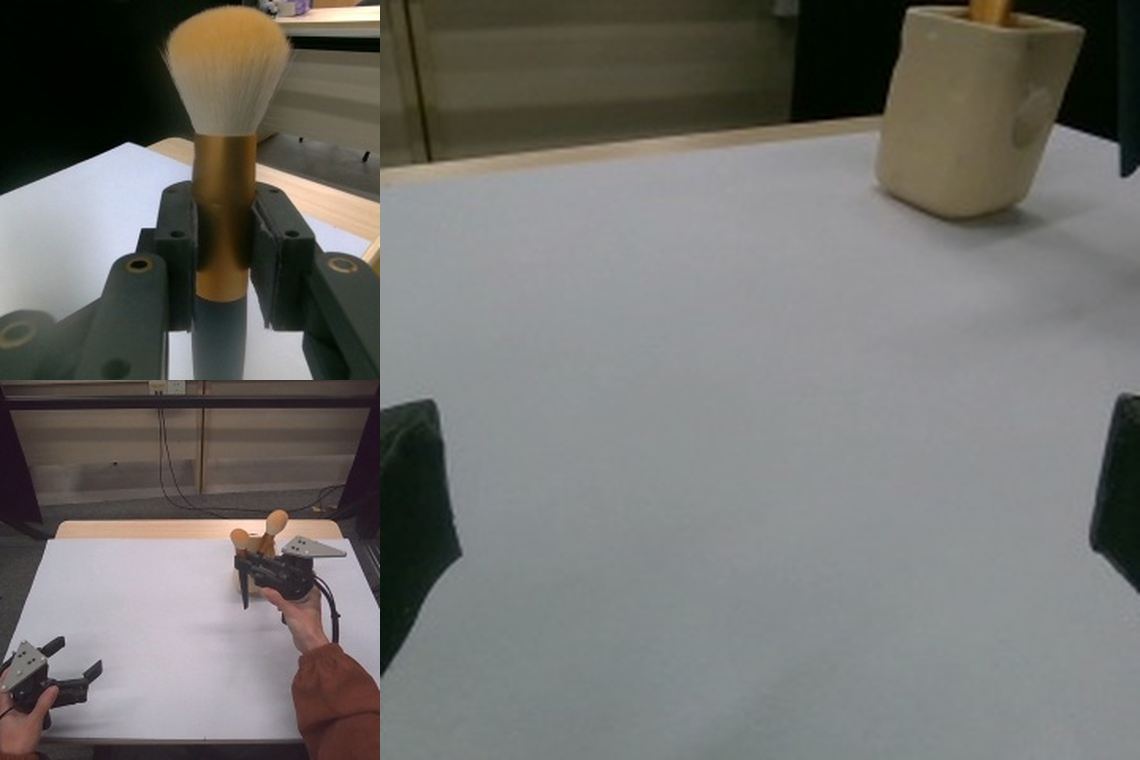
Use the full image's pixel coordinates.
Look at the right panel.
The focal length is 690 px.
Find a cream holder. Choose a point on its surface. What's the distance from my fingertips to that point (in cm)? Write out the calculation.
Where the fingertips would meet: pixel (762, 426), depth ≈ 11.4 cm
Cream holder: pixel (970, 109), depth ≈ 38.3 cm
Ahead = object depth - fingertip depth = 38.3 - 11.4 = 26.9 cm
Right of the fingertips ≈ 14.0 cm
Down from the fingertips ≈ -16.0 cm
Straight-line distance = √(ahead² + right² + down²) = √(26.9² + 14.0² + (-16.0)²) = 34.3 cm
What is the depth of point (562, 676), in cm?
16.5
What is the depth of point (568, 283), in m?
0.324
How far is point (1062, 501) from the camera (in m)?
0.227
